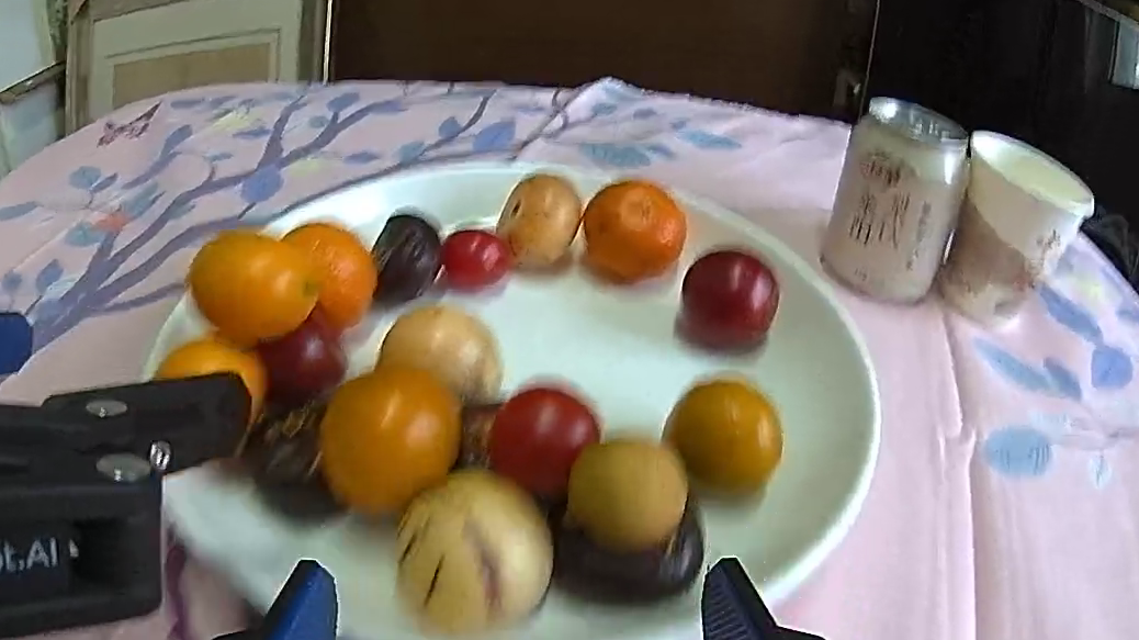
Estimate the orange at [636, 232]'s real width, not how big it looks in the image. 4 centimeters
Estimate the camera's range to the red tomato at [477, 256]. 27 centimeters
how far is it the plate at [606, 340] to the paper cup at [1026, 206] 21 centimeters
